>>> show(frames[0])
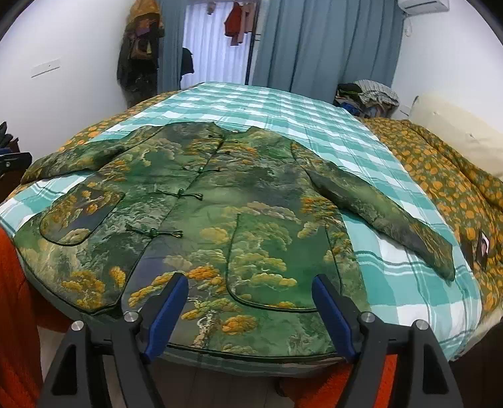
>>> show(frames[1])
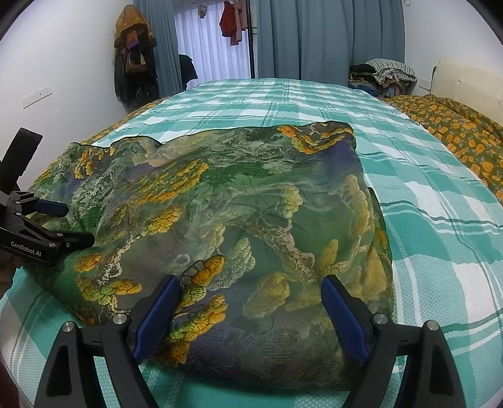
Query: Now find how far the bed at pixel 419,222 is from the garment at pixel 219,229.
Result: I get 23.7 cm.
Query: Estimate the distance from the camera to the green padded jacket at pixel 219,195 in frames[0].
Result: Maybe 32.7 cm.
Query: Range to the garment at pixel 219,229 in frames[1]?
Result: Close to 12.4 cm.
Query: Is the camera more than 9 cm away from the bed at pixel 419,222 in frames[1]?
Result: yep
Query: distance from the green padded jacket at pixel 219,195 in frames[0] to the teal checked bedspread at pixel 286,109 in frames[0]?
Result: Just about 91.7 cm.
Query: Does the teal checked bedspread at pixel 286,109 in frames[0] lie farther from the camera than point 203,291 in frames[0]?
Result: yep
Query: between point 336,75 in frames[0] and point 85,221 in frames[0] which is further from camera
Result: Point 336,75 in frames[0], by depth.
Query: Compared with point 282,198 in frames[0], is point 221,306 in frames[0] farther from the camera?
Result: nope
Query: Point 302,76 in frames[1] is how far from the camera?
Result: 187.4 cm from the camera.
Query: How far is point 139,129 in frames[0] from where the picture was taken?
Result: Its depth is about 52.3 cm.
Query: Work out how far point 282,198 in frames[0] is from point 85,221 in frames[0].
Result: Estimated: 32.5 cm.
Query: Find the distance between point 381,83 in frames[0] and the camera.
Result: 176.4 cm or so.
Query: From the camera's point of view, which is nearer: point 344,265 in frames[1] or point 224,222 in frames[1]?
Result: Looks like point 344,265 in frames[1].
